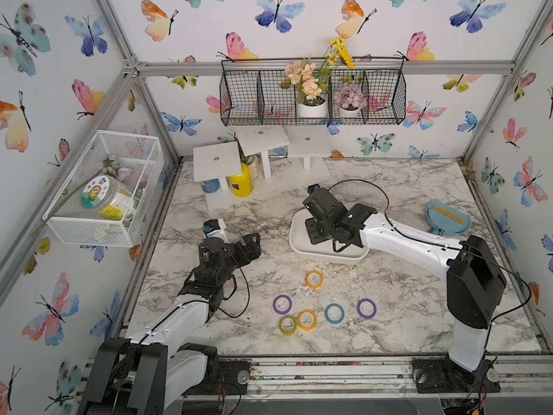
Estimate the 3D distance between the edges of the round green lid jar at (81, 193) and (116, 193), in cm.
8.4
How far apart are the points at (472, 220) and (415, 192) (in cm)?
21.1
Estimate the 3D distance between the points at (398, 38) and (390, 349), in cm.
87.8
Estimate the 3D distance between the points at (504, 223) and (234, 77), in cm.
102.1
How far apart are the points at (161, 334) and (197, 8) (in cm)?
81.3
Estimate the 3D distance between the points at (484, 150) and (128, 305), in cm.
136.2
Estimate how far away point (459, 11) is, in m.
0.856
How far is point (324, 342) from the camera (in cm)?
81.3
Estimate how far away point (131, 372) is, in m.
0.455
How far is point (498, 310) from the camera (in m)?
0.858
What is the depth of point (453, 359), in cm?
64.4
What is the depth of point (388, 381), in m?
0.752
